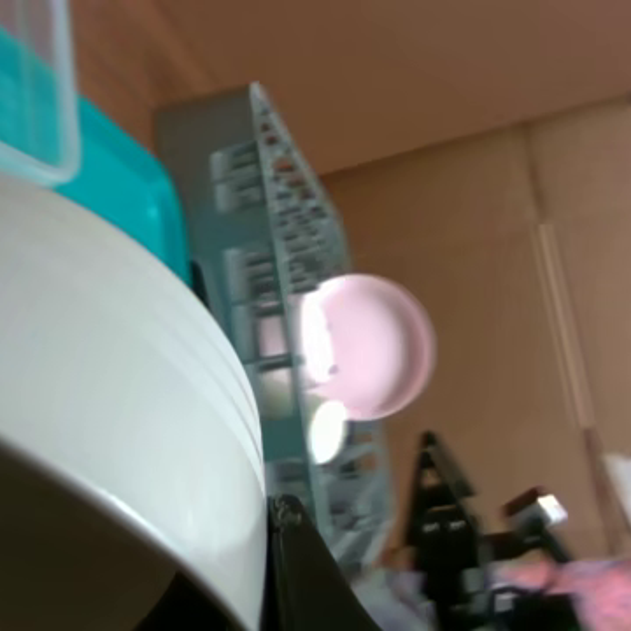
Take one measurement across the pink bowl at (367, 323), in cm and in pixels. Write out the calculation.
Real span ≈ 18.0 cm
Edge pixels: (352, 275), (387, 415)
Span in the image = sqrt((387 - 352)^2 + (415 - 275)^2) = 144 px
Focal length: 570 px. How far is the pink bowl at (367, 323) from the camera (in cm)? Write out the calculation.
Depth = focal length * real span / span in the image = 570 * 18.0 / 144 = 71.2 cm
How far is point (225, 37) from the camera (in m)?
0.707
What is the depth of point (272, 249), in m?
0.505
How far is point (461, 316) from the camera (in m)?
1.074
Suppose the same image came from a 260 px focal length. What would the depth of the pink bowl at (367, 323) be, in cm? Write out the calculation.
Depth = focal length * real span / span in the image = 260 * 18.0 / 144 = 32.5 cm
